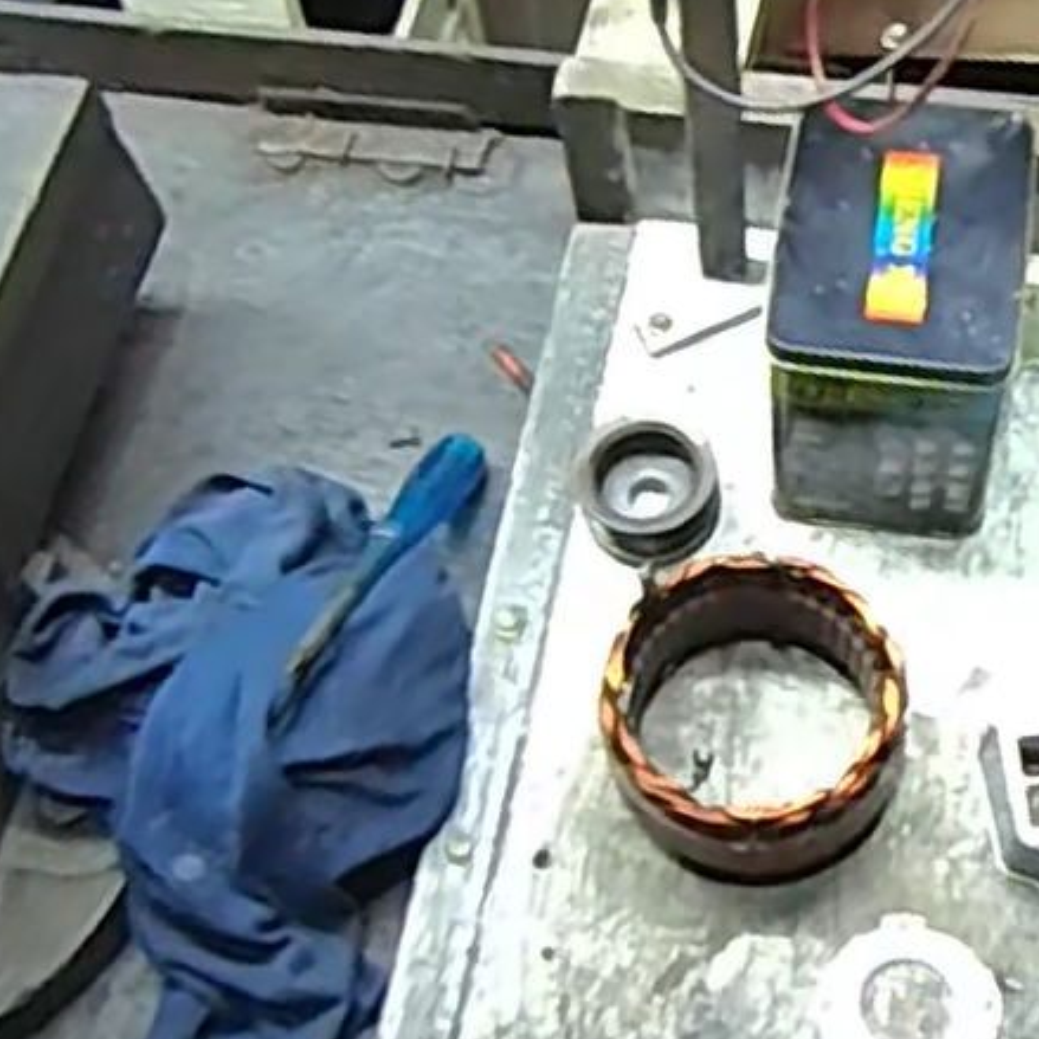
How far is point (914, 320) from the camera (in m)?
0.617
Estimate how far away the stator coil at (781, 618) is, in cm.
62.2
